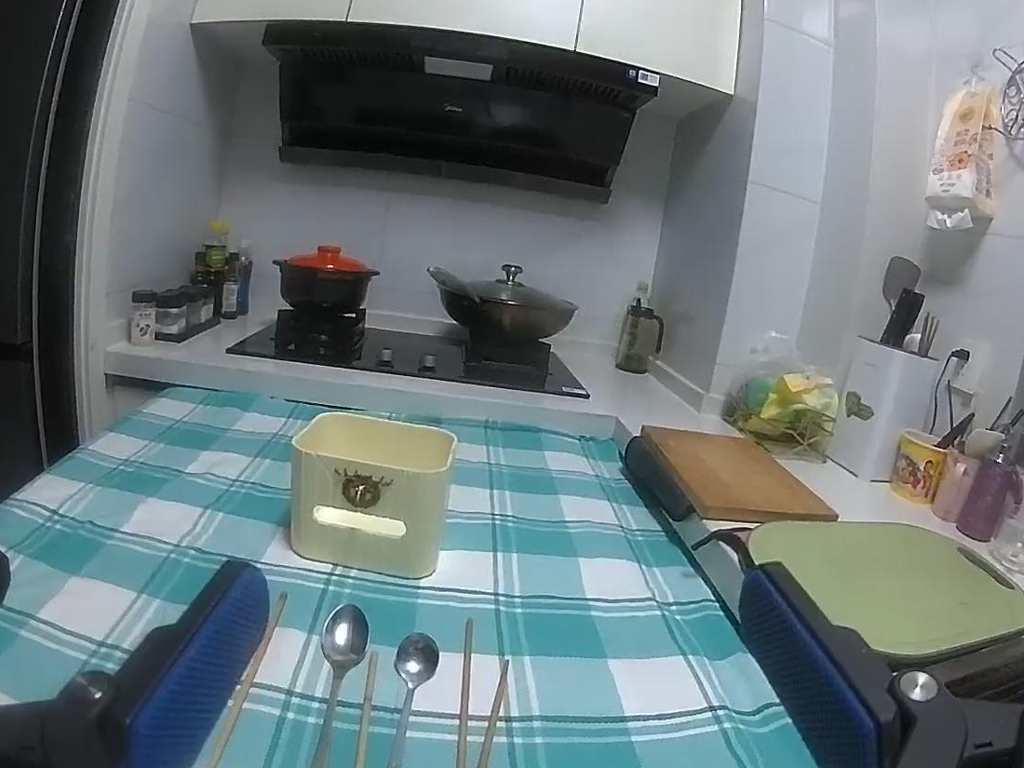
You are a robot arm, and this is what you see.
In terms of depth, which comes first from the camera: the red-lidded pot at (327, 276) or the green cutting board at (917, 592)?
The green cutting board, I think.
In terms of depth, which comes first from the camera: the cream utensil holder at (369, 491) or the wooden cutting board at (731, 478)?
The cream utensil holder, I think.
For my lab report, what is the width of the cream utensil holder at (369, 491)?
15.7 centimetres or so.
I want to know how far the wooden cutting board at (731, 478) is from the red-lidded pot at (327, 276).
Looks like 89.3 centimetres.
